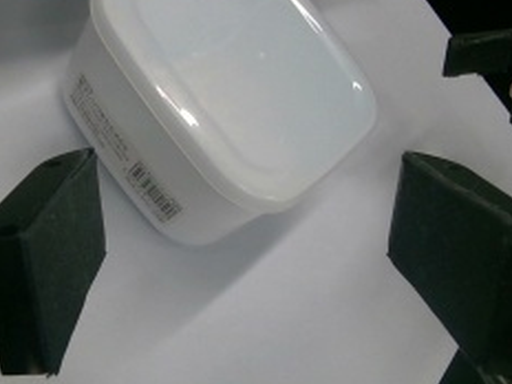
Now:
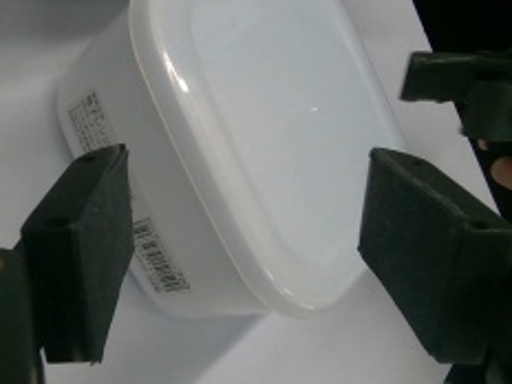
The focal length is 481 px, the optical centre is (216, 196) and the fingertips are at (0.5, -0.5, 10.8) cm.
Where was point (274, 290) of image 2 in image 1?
[257, 200]
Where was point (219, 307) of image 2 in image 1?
[222, 222]
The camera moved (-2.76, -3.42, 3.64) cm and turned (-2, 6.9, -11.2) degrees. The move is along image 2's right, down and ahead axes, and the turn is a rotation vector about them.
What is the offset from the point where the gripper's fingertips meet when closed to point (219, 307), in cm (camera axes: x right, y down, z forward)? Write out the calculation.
Match in image 1: (222, 222)
Lens distortion: small
Corrected for the turn = (222, 222) rotated by (2, -6.9, 11.2) degrees = (161, 200)
Disparity in y = 200 - 307 = -107 px
Pixels from centre = 200 - 196 = 4 px
Depth = (focal length * move down - pixels from centre * move ahead) / disparity = (481 * (-3.42) - 4 * 3.64) / (-107) = (-1645.02 - 14.56) / (-107) = -1659.58 / (-107) = 15.5 cm
Right of the camera = (x - centre x) * depth / focal length = (219 - 216) * 15.5 / 481 = 0.1 cm
Down from the camera = (y - centre y) * depth / focal length = (307 - 196) * 15.5 / 481 = 3.6 cm
Offset = (right, down, depth) - fingertips = (0.1, 3.6, 15.5) - (0.5, -0.5, 10.8) = (-0.4, 4.1, 4.7) cm
If I closed now, would that point be between the fingertips? no
